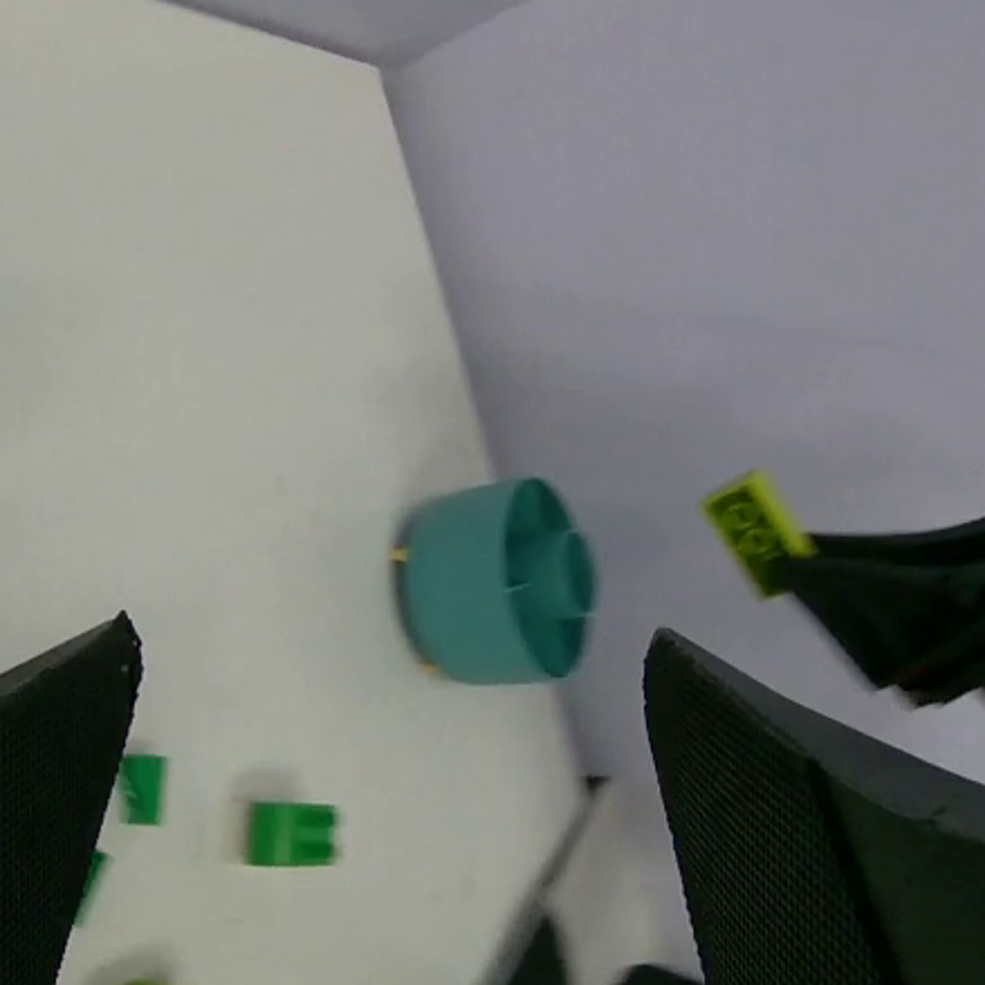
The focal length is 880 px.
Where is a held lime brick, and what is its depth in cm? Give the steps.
Location: (755, 528)
Endpoints: (733, 553), (789, 512)
Size in pixels = sqrt((789 - 733)^2 + (553 - 512)^2) = 69 px
True size: about 3.6 cm
Distance = focal length * true size / size in pixels = 880 * 3.6 / 69 = 45.9 cm
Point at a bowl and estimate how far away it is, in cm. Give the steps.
Location: (492, 580)
Endpoints: (494, 483), (494, 683)
Size in pixels = 683 - 483 = 200 px
True size: about 14.2 cm
Distance = focal length * true size / size in pixels = 880 * 14.2 / 200 = 62.5 cm
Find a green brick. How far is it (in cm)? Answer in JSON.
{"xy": [292, 835], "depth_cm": 45.8}
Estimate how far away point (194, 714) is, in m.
0.45
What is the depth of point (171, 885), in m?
0.42
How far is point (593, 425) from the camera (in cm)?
78.8
